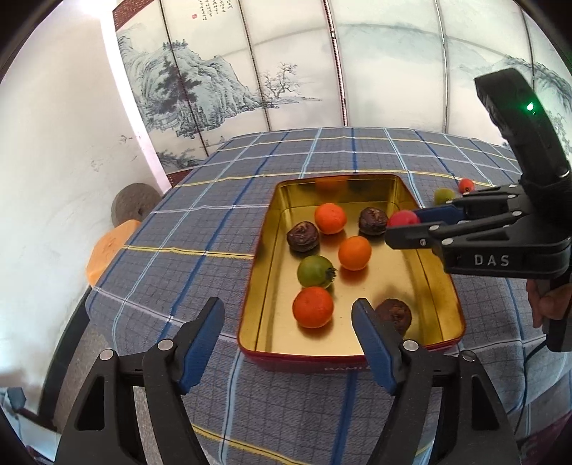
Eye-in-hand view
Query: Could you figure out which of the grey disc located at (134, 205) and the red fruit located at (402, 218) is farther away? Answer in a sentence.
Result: The grey disc is the farther one.
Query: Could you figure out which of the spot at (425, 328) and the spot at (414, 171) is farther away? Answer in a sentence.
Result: The spot at (414, 171) is the farther one.
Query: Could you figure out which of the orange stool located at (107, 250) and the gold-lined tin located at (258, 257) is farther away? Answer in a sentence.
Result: The orange stool is the farther one.
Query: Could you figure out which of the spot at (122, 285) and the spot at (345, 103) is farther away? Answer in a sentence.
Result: The spot at (345, 103) is the farther one.
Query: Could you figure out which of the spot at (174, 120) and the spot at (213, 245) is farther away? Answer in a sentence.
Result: The spot at (174, 120) is the farther one.
